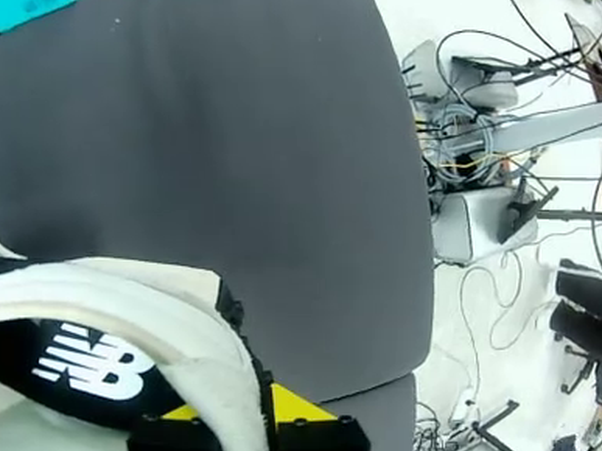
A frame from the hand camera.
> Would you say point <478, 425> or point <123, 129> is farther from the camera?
Point <478, 425>
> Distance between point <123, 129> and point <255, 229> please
7.2 inches
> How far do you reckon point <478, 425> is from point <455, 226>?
50.6 inches
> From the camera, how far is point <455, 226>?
40.7 inches
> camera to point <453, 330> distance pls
54.0 inches
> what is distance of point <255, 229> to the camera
13.7 inches
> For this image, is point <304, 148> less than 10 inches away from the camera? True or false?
False
